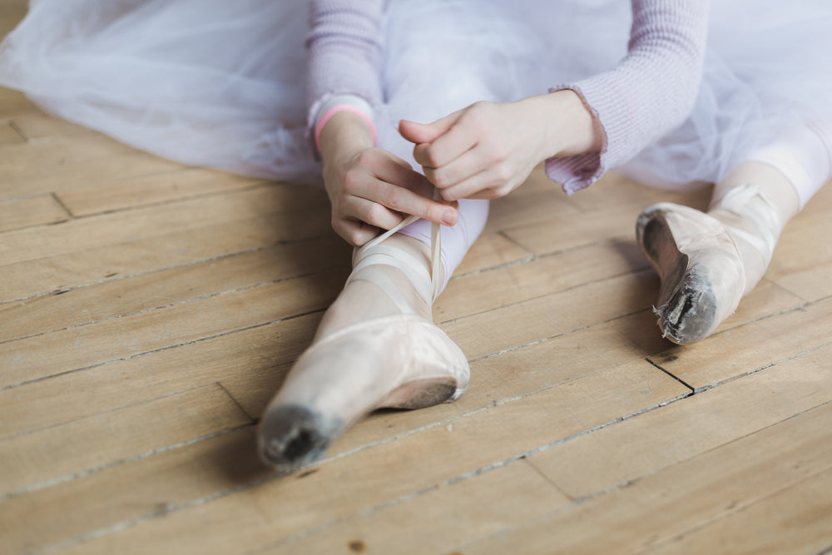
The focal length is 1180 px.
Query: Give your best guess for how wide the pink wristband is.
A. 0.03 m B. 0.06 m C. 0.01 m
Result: B. 0.06 m
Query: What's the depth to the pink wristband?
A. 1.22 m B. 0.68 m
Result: A. 1.22 m
